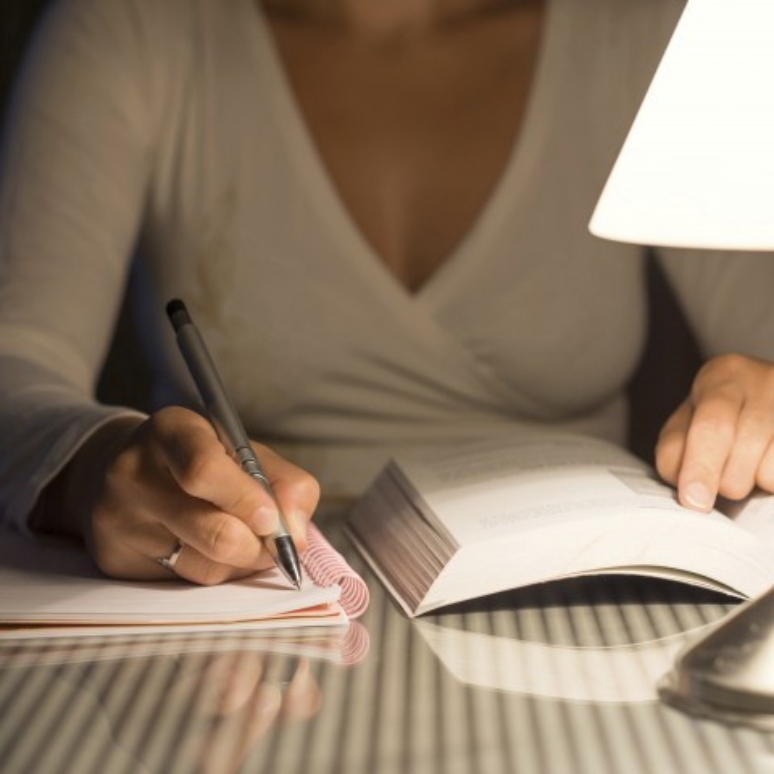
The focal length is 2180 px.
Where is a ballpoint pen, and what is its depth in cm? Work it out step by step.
Position in the image: (231, 428)
Edges: (173, 299), (299, 586)
Apparent span = √((299 − 173)² + (586 − 299)²) = 313 px
True span ≈ 13.0 cm
Depth = focal length × true span ÷ apparent span = 2180 × 13.0 ÷ 313 = 90.5 cm
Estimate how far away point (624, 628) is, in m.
0.85
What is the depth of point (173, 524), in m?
0.85
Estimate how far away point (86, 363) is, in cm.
111.8
